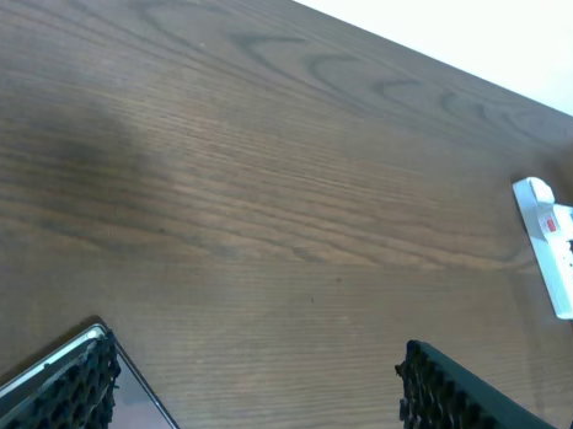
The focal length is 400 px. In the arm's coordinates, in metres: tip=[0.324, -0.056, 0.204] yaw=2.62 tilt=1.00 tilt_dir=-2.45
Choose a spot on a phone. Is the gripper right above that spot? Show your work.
Phone: pixel (144, 423)
Where the gripper would land: (115, 394)
Offset right in the picture ~ 0.022 m
Offset up in the picture ~ -0.018 m
Picture right, in the arm's axes = (cos(yaw), sin(yaw)) = (cos(2.62), sin(2.62)) = (-0.867, 0.498)
Picture up, in the arm's axes = (-sin(yaw), cos(yaw)) = (-0.498, -0.867)
Move = offset right * picture right + offset up * picture up = 0.022 * (-0.867, 0.498) + (-0.018) * (-0.498, -0.867) = (-0.010, 0.027) m
Goal = tip + move = (0.324, -0.056) + (-0.010, 0.027) = (0.314, -0.029) m
Distance to move = sqrt((-0.010)**2 + 0.027**2) = 0.029 m
Lined up (within 0.02 m)? 0.029 >= 0.02, so no
